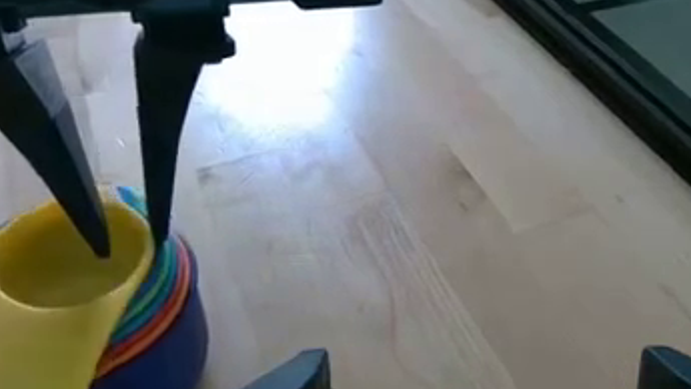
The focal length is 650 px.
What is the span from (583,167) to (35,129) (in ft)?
0.909

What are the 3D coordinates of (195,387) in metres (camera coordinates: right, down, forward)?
(-0.060, 0.079, 0.264)

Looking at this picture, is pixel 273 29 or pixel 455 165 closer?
pixel 455 165

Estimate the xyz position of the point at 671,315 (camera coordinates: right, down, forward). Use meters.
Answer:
(0.153, 0.056, 0.285)

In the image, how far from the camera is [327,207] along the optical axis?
34.8 centimetres

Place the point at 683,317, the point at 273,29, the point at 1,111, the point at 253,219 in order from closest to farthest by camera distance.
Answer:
1. the point at 1,111
2. the point at 683,317
3. the point at 253,219
4. the point at 273,29

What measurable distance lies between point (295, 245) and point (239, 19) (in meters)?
0.230

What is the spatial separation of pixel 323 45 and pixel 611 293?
26.6 centimetres

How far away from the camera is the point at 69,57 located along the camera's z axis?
0.460 meters

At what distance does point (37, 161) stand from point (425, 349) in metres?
0.165

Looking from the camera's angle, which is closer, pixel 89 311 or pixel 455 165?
pixel 89 311

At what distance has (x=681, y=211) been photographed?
1.097 feet

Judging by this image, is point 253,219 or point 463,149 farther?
point 463,149

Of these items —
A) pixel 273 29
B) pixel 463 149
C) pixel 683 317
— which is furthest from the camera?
pixel 273 29

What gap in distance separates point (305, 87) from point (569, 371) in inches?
9.80

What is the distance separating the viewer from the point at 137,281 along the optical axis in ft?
0.740

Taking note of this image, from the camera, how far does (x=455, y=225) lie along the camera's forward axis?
33.4 centimetres

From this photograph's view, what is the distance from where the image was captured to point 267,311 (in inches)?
11.76

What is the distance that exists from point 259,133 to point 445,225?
129 mm

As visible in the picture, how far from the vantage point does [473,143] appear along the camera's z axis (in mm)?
382

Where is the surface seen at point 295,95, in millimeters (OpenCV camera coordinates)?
(-30, -61, 422)

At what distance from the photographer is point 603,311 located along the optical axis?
0.289m

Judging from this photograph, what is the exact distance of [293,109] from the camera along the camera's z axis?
41.2cm
